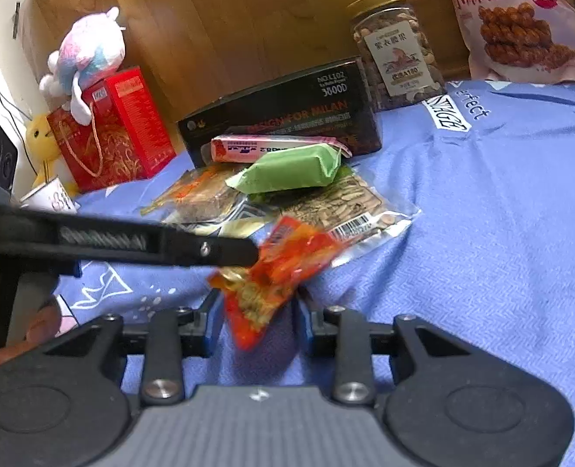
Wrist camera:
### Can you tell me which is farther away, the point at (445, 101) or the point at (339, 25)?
The point at (339, 25) is more distant.

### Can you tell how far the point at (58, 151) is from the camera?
I'd estimate 532 mm.

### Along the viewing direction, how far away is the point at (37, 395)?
41 mm.

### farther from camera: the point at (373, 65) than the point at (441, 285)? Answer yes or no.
yes

